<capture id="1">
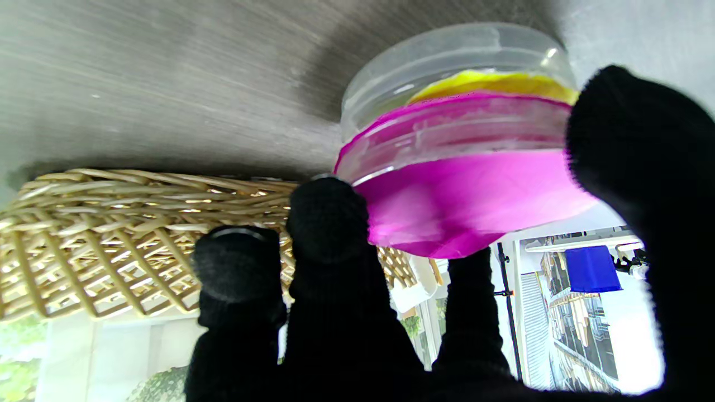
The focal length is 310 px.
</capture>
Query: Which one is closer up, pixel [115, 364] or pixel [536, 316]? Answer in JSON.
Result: {"value": "pixel [115, 364]"}
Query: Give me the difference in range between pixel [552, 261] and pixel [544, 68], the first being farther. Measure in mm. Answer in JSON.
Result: {"value_mm": 2148}
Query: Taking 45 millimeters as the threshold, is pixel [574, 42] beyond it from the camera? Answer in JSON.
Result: {"value": true}
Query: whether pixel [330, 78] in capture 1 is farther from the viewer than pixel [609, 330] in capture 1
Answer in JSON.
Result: {"value": false}
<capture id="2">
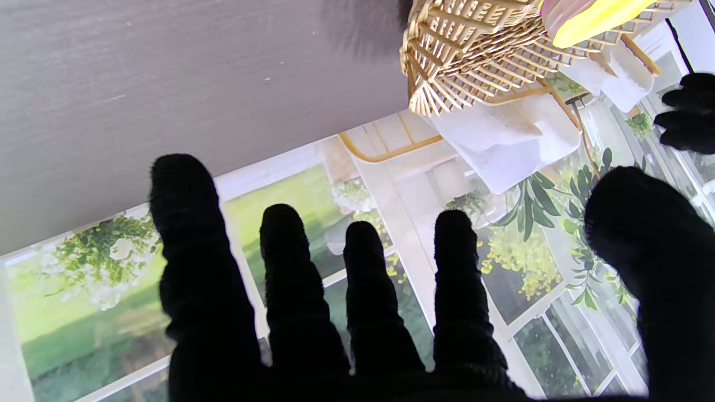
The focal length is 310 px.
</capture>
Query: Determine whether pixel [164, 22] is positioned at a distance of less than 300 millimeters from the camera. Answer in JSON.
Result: {"value": true}
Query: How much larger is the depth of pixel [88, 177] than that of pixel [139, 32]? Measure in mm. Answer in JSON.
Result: {"value_mm": 133}
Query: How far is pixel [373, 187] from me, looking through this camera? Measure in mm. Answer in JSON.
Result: {"value_mm": 514}
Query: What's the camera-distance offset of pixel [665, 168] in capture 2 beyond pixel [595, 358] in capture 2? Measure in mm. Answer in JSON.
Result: {"value_mm": 286}
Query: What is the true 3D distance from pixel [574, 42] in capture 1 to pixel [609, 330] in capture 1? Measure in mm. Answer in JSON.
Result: {"value_mm": 2861}
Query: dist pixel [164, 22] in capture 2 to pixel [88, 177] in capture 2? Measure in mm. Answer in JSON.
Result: {"value_mm": 221}
